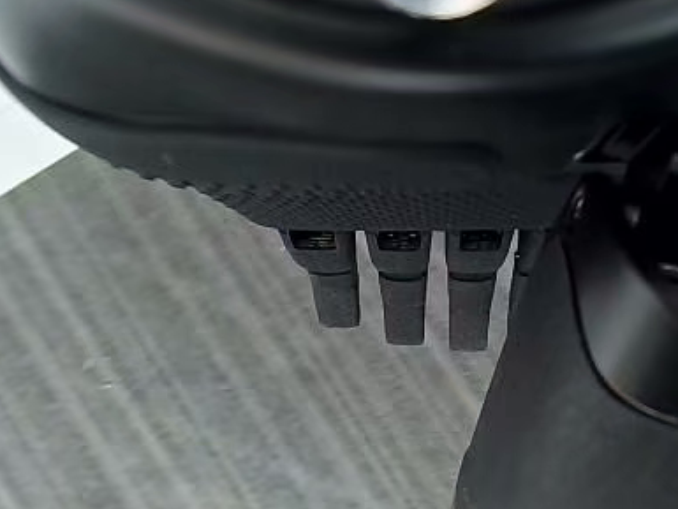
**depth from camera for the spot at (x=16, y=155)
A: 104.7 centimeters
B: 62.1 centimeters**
B

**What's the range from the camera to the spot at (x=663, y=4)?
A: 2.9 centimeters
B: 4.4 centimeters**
B

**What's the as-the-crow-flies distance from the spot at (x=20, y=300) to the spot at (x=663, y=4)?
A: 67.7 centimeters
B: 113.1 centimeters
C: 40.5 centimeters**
A

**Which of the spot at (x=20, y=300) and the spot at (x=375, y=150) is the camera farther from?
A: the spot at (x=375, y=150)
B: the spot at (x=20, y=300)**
B

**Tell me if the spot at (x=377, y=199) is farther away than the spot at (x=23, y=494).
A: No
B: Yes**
A

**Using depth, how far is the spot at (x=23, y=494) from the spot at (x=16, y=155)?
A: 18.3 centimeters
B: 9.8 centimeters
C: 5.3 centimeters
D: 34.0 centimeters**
D

